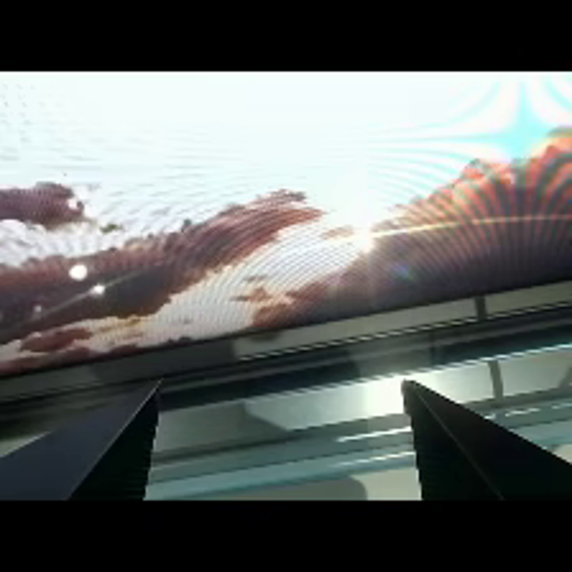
(1) how much behind pixel <483, 108> is pixel <223, 279>
Reply in plain English.
Solution: From the camera, pixel <223, 279> is more distant than pixel <483, 108> by 0.04 m.
(2) Looking at this photo, what's the depth of pixel <126, 371>? Reply in plain English.
Solution: The z-distance from the camera to pixel <126, 371> is 0.28 m.
(3) Camera-wise, pixel <376, 402> or pixel <568, 200>, which is closer? Reply in plain English.
Solution: Out of pixel <376, 402> and pixel <568, 200>, closest to the camera is pixel <568, 200>.
(4) Need depth of pixel <274, 397> from the camera. Reply in plain English.
Solution: Pixel <274, 397> is at a depth of 0.28 m.
(5) Find the real distance, not the image one, between pixel <483, 108> and pixel <376, 402>. Reply in plain English.
Solution: A string stretched from pixel <483, 108> to pixel <376, 402> would measure 0.14 m.
(6) If I'm looking through this camera, how far away is pixel <282, 297>? Reply in plain English.
Solution: Pixel <282, 297> lies at roughly 0.25 m from the camera.
(7) Measure pixel <282, 297> to pixel <568, 200>, straight line. Reply in plain English.
Solution: A string stretched from pixel <282, 297> to pixel <568, 200> would measure 0.11 m.
